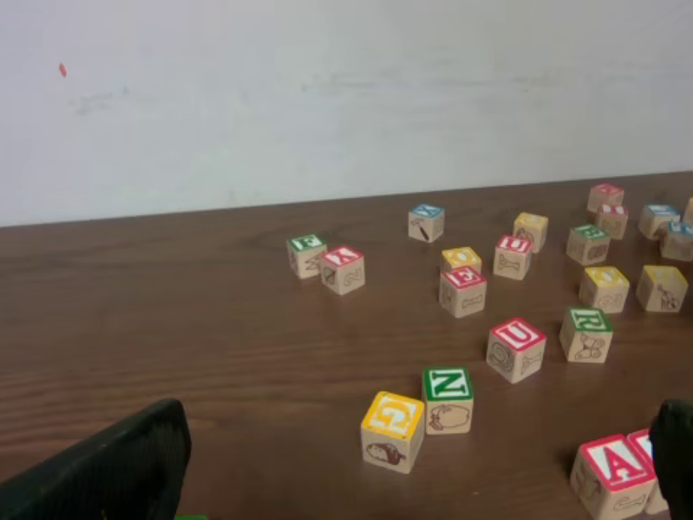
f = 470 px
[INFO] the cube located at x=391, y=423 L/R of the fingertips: left
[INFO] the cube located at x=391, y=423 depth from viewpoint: 267 mm
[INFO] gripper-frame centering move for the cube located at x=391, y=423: 13 mm to the left / 129 mm down
